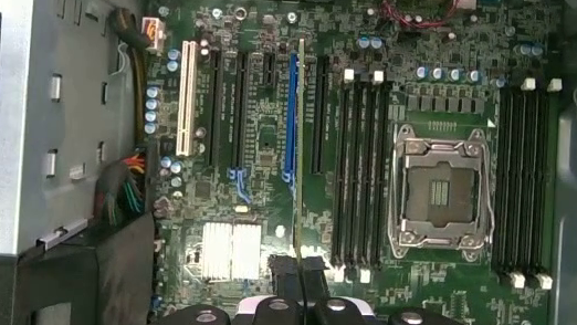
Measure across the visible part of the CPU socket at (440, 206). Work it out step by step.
Physical span: about 8.3 cm
Endpoints: (439, 248), (443, 140)
Apparent span = sqrt((443 - 439)^2 + (248 - 140)^2) = 108 px
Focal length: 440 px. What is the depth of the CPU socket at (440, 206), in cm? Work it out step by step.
Depth = focal length * physical span / apparent span = 440 * 8.3 / 108 = 33.8 cm
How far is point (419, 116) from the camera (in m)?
0.34
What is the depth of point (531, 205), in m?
0.34
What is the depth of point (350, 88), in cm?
33.5
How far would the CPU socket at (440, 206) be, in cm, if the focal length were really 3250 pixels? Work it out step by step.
Depth = focal length * physical span / apparent span = 3250 * 8.3 / 108 = 249.8 cm
